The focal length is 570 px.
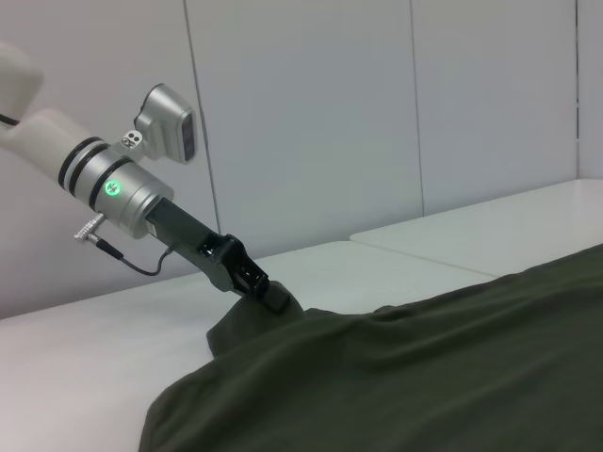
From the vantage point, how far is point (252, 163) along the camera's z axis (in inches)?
33.08

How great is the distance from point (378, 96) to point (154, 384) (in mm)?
619

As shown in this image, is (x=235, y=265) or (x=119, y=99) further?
(x=119, y=99)

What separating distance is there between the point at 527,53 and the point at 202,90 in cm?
61.8

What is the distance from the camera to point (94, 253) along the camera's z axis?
2.459 ft

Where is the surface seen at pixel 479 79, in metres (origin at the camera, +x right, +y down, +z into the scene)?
(0.304, -0.261, 1.015)

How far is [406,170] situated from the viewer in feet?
3.222

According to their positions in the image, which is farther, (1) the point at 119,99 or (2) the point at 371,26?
(2) the point at 371,26

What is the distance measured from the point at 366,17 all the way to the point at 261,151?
27.0cm

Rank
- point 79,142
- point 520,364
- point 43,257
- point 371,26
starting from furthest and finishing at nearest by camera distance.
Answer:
point 371,26 → point 43,257 → point 79,142 → point 520,364

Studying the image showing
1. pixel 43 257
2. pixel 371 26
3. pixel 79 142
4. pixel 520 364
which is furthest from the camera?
pixel 371 26

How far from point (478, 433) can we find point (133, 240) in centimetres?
55.0

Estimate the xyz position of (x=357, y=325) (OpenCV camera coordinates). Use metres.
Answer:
(0.044, 0.086, 0.498)

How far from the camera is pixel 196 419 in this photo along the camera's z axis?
0.398m

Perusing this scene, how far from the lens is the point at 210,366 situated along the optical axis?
0.457m

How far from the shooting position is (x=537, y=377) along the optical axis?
0.410 m

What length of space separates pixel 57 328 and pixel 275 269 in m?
0.276

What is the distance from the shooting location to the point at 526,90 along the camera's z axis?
1.069m

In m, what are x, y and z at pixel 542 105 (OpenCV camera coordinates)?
(0.447, -0.230, 1.095)

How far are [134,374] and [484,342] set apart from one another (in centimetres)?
29.8

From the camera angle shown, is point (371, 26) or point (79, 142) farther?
point (371, 26)

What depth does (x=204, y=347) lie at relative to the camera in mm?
536

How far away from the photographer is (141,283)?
78.2 cm
